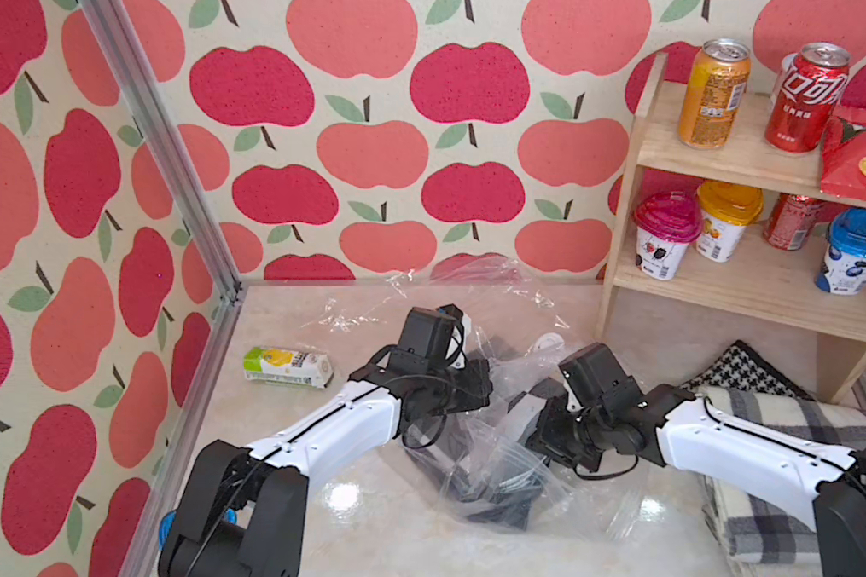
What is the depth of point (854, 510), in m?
0.47
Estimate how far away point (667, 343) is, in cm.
114.7
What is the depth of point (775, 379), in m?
1.04
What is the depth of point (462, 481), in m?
0.85
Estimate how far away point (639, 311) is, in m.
1.19
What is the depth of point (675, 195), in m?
0.87
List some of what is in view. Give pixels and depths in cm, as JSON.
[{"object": "pink lid cup", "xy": [665, 222], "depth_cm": 86.8}, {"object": "blue lid cup on shelf", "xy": [860, 239], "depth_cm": 83.8}, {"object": "yellow lid cup", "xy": [726, 209], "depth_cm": 89.5}, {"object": "red can lower shelf", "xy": [789, 222], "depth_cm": 93.0}, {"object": "wooden two-tier shelf", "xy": [827, 240], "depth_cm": 86.5}]
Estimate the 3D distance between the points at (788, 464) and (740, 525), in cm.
33.1
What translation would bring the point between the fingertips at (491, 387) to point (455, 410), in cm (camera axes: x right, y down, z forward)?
-4.9, 2.5, -8.7
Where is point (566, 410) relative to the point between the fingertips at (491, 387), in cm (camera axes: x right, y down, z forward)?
9.8, 2.3, -10.6
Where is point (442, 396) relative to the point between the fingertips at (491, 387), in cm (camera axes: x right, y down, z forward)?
-6.2, 0.1, -14.1
